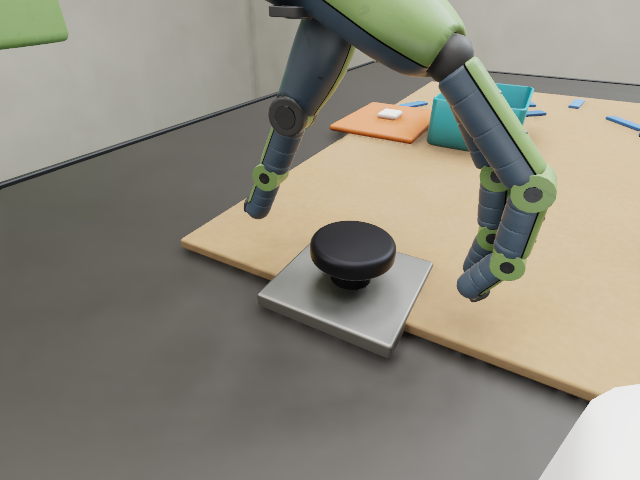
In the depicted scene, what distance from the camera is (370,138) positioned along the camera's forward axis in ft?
1.581

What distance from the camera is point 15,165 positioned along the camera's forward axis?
80.22 inches

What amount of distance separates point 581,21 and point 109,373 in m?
3.012

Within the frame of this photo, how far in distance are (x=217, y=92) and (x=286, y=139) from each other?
3.321 meters

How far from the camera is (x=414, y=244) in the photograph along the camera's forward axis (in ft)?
0.912

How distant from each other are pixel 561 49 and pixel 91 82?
2.905 meters

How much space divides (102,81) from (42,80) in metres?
0.344

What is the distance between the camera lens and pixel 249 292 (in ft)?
0.806

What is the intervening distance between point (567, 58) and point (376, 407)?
2.958 metres

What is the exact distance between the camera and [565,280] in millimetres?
245

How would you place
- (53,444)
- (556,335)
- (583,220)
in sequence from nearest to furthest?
(53,444) → (556,335) → (583,220)

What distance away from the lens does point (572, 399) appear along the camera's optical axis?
0.184 m

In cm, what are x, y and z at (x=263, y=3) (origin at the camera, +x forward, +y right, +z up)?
(316.8, -47.3, 198.1)

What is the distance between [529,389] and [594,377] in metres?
0.030

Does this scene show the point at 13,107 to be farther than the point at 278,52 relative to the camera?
No

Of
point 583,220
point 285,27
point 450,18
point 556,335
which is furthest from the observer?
point 285,27

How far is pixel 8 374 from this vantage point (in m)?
0.191

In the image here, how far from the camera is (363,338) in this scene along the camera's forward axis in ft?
0.657

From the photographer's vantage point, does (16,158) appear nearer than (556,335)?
No

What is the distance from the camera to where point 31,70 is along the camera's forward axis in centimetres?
198.5

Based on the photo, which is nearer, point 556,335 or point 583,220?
point 556,335

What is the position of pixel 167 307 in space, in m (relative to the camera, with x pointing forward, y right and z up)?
(0.233, -0.094, -0.042)

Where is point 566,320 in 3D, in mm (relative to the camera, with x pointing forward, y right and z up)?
(214, 140, -46)
